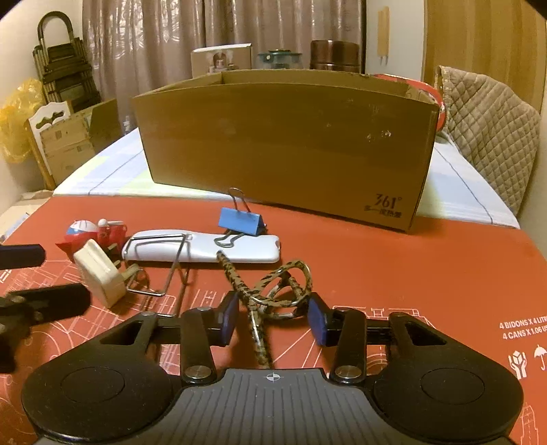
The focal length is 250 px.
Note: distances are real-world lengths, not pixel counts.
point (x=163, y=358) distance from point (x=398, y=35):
101.0 cm.
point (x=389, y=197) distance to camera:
22.0 cm.
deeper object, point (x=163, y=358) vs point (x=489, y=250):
Point (x=489, y=250).
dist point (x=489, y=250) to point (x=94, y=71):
227.5 cm.
